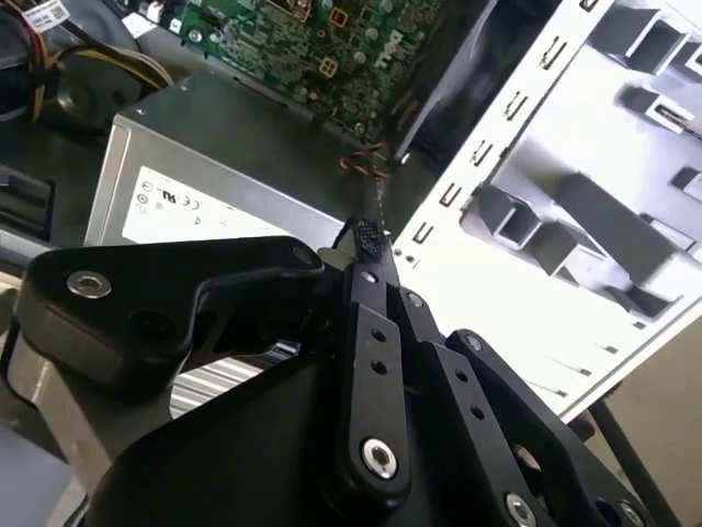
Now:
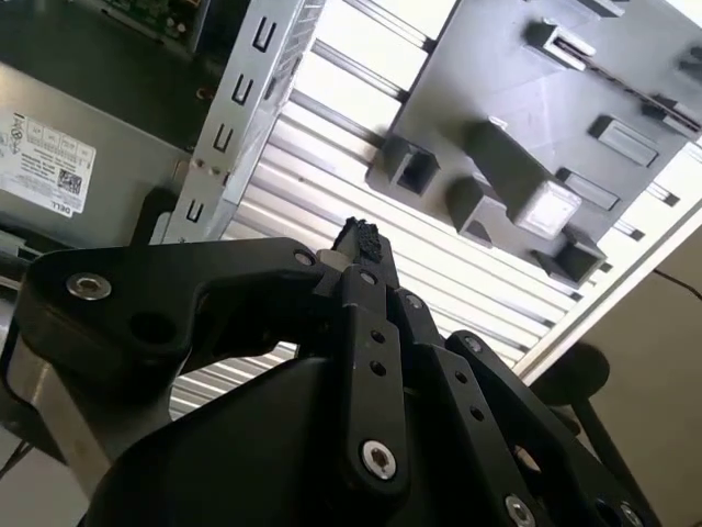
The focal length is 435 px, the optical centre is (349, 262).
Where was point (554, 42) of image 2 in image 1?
[656, 109]
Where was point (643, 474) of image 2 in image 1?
[654, 472]
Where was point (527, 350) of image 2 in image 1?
[588, 374]
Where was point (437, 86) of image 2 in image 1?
[536, 143]
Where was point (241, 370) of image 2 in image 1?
hidden
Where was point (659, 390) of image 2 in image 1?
[673, 391]
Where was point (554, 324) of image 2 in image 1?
[617, 350]
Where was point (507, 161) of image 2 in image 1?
[615, 222]
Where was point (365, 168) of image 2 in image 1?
[461, 214]
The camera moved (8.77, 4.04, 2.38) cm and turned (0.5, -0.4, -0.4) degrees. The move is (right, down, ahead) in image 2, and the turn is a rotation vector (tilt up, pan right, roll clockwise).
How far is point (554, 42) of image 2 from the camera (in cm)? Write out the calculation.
In image 1: (656, 109)
Lens distortion: small
Without the rotation = (656, 109) rotated by (-0.5, 0.4, 0.4) degrees = (661, 115)
Parallax in x = 661 - 554 = 107 px
Pixels from centre = 661 - 349 = 312 px
Depth = (focal length * move right - pixels from centre * move ahead) / parallax = (435 * 8.77 - 312 * 2.38) / 107 = (3814.95 - 742.56) / 107 = 3072.39 / 107 = 28.7 cm
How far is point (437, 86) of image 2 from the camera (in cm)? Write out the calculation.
In image 1: (536, 143)
Lens distortion: small
Without the rotation = (536, 143) rotated by (-0.5, 0.4, 0.4) degrees = (540, 148)
Parallax in x = 540 - 437 = 103 px
Pixels from centre = 540 - 349 = 191 px
Depth = (focal length * move right - pixels from centre * move ahead) / parallax = (435 * 8.77 - 191 * 2.38) / 103 = (3814.95 - 454.58) / 103 = 3360.37 / 103 = 32.6 cm
